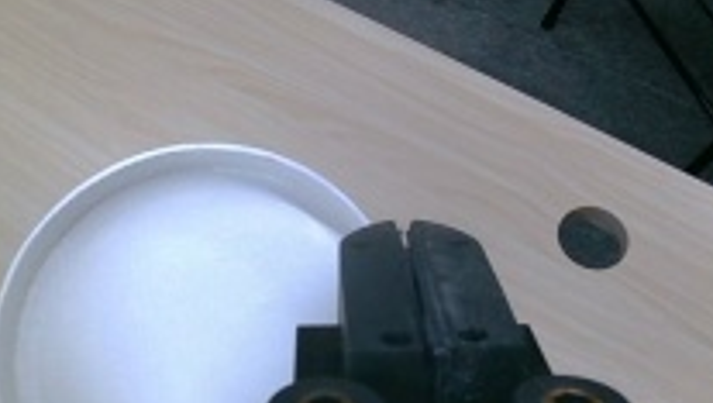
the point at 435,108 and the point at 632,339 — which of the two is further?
the point at 435,108

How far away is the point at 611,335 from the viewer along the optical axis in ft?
1.656

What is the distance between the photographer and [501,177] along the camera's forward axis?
56.5cm

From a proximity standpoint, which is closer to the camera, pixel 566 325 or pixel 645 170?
pixel 566 325

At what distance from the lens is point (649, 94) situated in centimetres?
141.4

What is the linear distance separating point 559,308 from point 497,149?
133 mm

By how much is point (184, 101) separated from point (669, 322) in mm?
398

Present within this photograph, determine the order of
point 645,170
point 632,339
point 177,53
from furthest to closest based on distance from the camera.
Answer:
point 177,53 → point 645,170 → point 632,339

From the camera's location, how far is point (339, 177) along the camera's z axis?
1.861ft

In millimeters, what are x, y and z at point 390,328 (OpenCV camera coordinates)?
(4, 15, 86)

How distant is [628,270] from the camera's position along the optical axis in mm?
528

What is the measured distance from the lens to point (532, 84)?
1.427m

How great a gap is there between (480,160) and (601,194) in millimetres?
92

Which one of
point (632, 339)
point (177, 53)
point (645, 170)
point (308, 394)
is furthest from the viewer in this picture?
point (177, 53)

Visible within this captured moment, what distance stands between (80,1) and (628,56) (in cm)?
110.8

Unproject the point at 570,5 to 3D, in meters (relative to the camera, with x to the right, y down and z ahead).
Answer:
(0.423, -0.388, 1.520)

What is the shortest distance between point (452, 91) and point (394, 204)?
0.372ft

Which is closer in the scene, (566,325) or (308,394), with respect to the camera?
(308,394)

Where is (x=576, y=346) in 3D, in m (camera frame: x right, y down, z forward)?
(0.147, 0.098, 0.502)

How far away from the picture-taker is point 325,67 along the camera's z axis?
618mm

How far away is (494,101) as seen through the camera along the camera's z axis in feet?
1.962

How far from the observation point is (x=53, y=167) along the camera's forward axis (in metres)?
0.575

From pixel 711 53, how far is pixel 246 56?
1.145 metres
